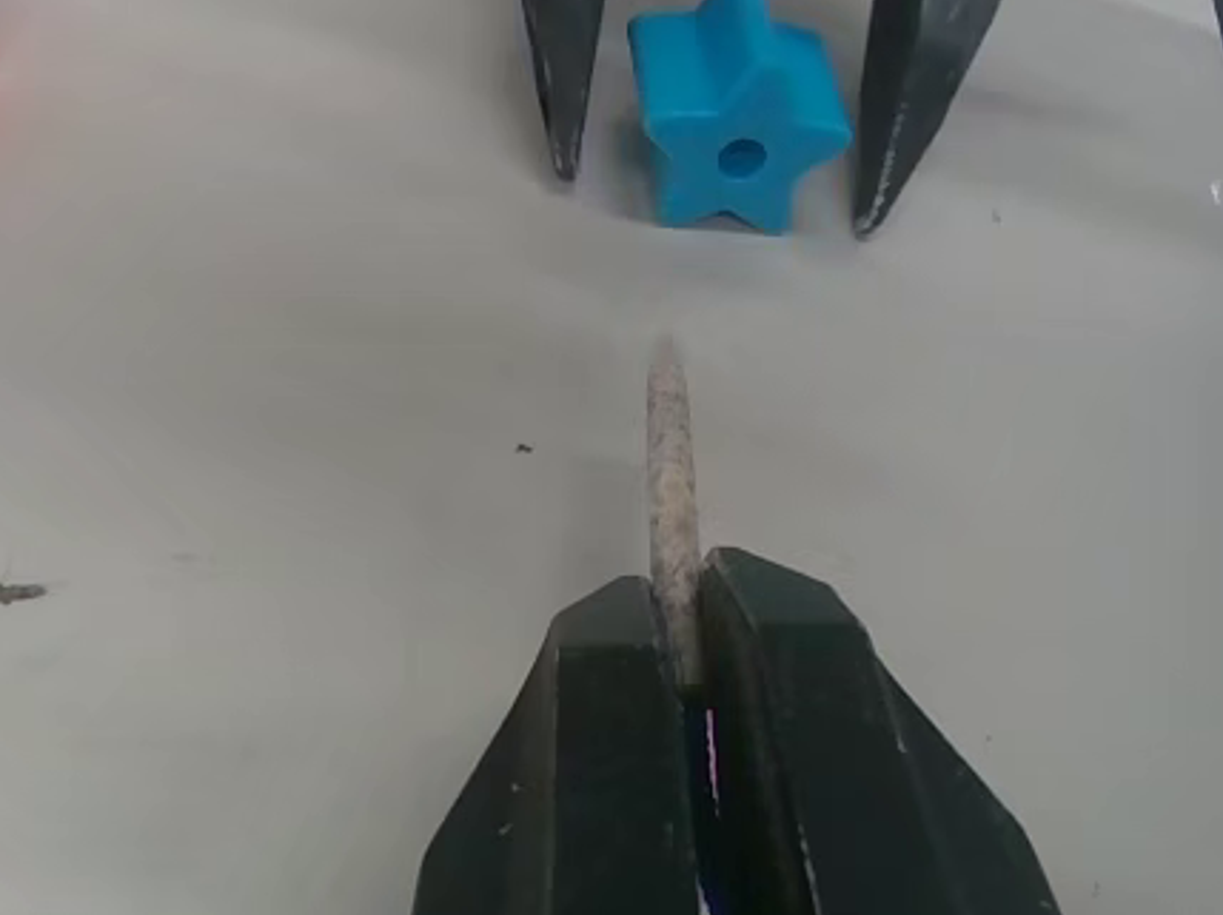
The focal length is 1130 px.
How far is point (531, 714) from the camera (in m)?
0.074
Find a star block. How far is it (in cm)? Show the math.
Position in the image: (739, 106)
Edge pixels: (642, 118), (836, 84)
Size in the image = sqrt((836 - 642)^2 + (118 - 84)^2) = 197 px
True size: about 3.1 cm
Distance from the camera = focal length * true size / size in the image = 1130 * 3.1 / 197 = 17.8 cm
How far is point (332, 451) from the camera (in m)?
0.146
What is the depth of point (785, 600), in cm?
8.2
